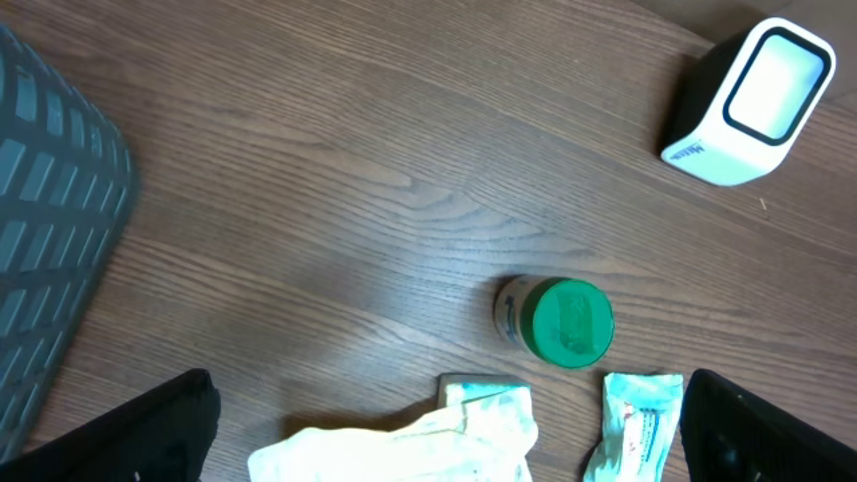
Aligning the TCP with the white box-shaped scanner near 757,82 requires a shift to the right.
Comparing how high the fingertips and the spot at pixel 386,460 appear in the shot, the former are higher.
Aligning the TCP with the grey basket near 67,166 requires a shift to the left.
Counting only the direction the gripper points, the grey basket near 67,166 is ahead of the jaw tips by 14.5 cm.
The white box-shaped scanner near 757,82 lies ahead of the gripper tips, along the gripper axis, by 31.7 cm.
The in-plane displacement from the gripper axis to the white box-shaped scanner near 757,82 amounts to 27.7 cm right and 3.3 cm up.
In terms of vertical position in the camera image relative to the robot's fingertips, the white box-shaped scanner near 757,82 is further up.
